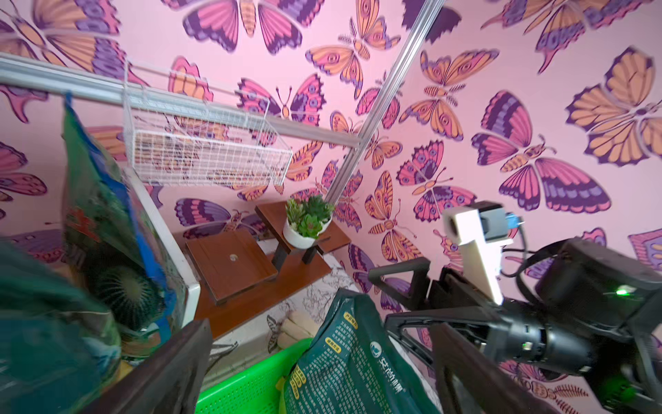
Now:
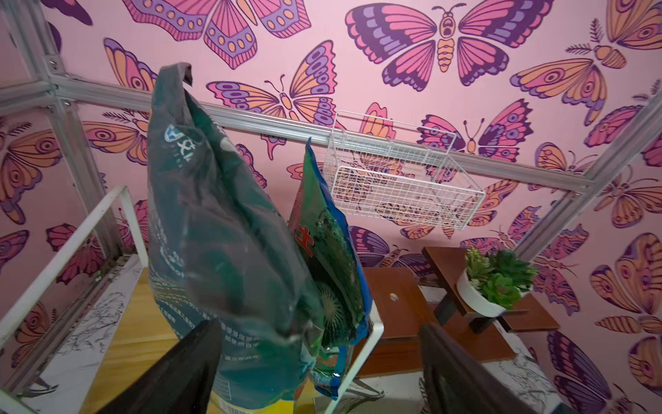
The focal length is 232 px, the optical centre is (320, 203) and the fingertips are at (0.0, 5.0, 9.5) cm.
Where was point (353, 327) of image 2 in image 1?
[161, 297]
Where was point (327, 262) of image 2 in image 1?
[119, 243]
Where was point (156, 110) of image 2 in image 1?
out of view
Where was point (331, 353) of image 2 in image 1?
[149, 332]
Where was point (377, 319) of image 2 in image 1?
[192, 281]
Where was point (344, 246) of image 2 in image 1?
[125, 219]
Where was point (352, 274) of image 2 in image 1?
[141, 246]
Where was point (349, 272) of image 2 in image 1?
[138, 245]
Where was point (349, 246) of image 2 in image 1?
[129, 218]
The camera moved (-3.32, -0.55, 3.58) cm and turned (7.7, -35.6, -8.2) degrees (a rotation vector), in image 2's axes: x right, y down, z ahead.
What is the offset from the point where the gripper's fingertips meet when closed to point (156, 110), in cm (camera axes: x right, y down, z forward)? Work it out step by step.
Match in image 1: out of view, so can't triangulate
Depth by eye ~ 12.1 cm
Right of the camera ~ -8.5 cm
Down from the camera ~ -4.5 cm
From the fingertips = (right, down, depth) - fingertips = (-8.5, -4.5, 12.1) - (0.0, 5.0, 9.5) = (-8.5, -9.5, 2.6) cm
Is that point where the fingertips would close? no
